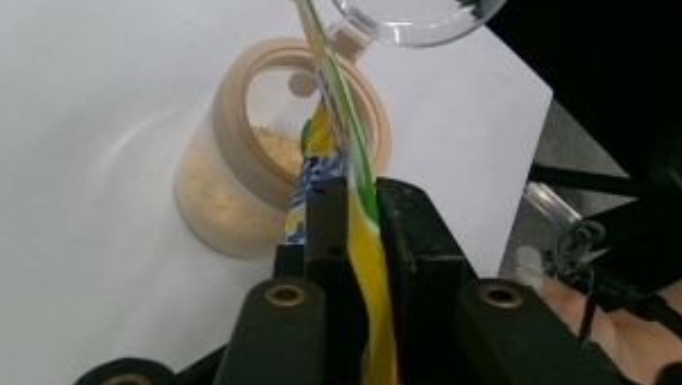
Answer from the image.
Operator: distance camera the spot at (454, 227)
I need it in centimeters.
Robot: Around 35.9 centimetres.
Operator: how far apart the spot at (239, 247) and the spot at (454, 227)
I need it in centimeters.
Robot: It's about 16.8 centimetres.
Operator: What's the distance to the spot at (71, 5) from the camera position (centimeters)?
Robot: Its depth is about 27.4 centimetres.
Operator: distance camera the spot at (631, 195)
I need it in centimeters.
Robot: It's 134.4 centimetres away.
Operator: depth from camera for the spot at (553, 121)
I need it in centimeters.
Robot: 163.8 centimetres or so.
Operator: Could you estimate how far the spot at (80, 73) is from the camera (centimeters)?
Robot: It's about 26.3 centimetres away.
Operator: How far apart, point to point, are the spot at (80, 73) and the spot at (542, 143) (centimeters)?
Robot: Approximately 151.9 centimetres.
